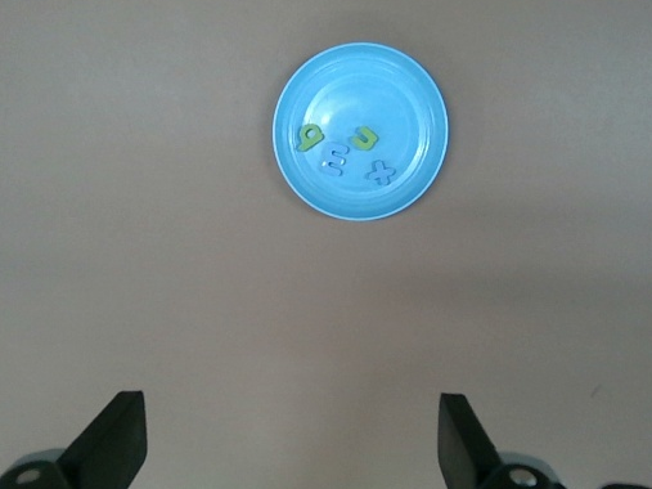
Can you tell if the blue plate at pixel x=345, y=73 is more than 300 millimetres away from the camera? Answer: Yes.
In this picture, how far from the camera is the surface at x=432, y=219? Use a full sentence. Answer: The surface at x=432, y=219 appears at a camera distance of 607 millimetres.
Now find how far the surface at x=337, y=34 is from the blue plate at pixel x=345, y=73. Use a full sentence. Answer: Measured point to point, the blue plate at pixel x=345, y=73 and the surface at x=337, y=34 are 48 millimetres apart.
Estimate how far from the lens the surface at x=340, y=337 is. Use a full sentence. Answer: From the lens, the surface at x=340, y=337 is about 644 millimetres away.
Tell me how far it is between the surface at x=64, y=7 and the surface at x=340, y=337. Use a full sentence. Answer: The vector from the surface at x=64, y=7 to the surface at x=340, y=337 has a length of 520 millimetres.
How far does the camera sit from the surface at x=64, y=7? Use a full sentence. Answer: The surface at x=64, y=7 has a depth from the camera of 575 millimetres.
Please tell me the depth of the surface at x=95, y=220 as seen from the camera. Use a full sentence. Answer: The surface at x=95, y=220 appears at a camera distance of 626 millimetres.
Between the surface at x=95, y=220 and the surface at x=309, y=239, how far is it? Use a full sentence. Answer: Between the surface at x=309, y=239 and the surface at x=95, y=220, the distance is 272 millimetres.
